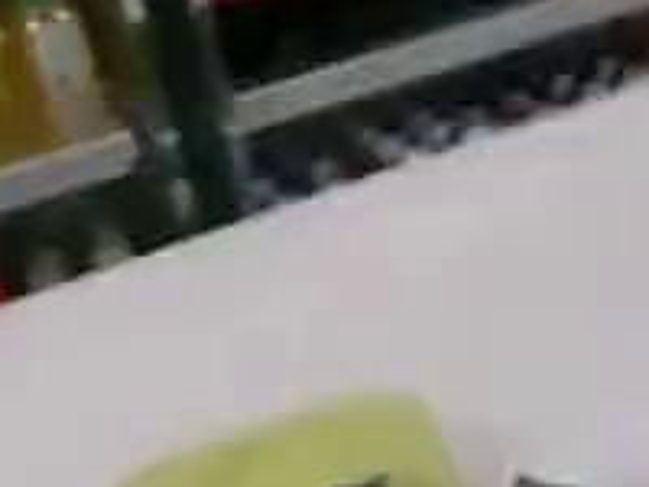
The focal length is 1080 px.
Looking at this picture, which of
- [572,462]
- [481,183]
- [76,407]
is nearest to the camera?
[572,462]

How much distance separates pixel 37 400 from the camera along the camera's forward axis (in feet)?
1.558

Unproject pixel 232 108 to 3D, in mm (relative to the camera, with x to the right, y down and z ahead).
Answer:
(-86, -128, 1031)

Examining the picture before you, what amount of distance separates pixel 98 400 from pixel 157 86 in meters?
0.572

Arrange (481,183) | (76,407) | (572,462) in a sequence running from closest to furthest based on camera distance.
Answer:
(572,462), (76,407), (481,183)

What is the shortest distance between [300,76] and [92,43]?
20.9 cm

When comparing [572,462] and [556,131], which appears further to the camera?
[556,131]

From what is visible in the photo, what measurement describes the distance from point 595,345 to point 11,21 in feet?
2.597

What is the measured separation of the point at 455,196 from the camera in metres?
0.589

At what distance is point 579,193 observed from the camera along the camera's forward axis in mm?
562

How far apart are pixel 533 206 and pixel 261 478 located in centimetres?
24.6

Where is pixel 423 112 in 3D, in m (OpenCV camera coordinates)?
(0.130, -0.170, 1.385)

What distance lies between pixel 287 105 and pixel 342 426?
0.750 m

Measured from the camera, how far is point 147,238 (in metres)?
1.227

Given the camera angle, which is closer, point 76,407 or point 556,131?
point 76,407

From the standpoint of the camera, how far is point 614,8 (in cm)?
123.5

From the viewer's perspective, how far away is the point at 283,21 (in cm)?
113.9

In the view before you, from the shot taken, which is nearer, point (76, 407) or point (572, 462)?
point (572, 462)

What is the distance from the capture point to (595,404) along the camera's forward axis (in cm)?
38.6

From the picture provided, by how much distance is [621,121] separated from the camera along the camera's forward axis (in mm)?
646

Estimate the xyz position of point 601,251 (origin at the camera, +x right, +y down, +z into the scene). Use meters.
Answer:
(0.131, 0.004, 0.497)

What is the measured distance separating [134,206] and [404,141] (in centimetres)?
33.8

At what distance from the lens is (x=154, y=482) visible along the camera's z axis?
0.395 m
